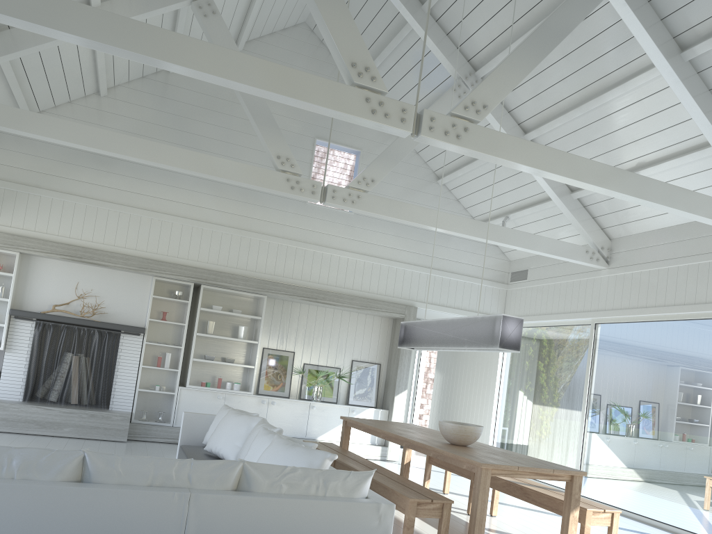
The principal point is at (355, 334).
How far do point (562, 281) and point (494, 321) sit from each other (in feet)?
14.9

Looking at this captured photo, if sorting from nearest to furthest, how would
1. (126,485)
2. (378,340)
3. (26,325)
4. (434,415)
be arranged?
(126,485)
(26,325)
(378,340)
(434,415)

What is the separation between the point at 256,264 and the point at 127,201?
189cm

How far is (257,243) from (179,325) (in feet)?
5.25

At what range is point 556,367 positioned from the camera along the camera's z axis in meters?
8.93

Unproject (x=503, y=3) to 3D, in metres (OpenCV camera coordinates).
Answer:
(1.55, -3.49, 6.48)

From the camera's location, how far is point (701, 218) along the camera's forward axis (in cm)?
563

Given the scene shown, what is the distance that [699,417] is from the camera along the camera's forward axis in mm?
6584

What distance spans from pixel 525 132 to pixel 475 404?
4772mm

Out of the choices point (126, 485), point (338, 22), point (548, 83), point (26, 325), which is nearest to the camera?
point (126, 485)

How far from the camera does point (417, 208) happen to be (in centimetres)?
715

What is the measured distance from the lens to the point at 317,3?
431 centimetres

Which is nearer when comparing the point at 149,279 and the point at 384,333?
the point at 149,279

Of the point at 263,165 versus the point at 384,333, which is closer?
the point at 263,165

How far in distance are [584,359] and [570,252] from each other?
154 cm

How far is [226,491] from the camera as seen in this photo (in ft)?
10.1

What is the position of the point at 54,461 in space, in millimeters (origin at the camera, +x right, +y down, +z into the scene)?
(-1388, 585, 2822)

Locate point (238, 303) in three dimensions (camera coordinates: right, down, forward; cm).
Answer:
(-177, -46, 918)

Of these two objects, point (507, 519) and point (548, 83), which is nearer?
point (507, 519)

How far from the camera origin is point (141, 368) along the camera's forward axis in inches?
326

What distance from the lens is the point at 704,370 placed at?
660 centimetres

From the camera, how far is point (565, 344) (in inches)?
347

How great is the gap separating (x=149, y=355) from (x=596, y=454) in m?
6.18
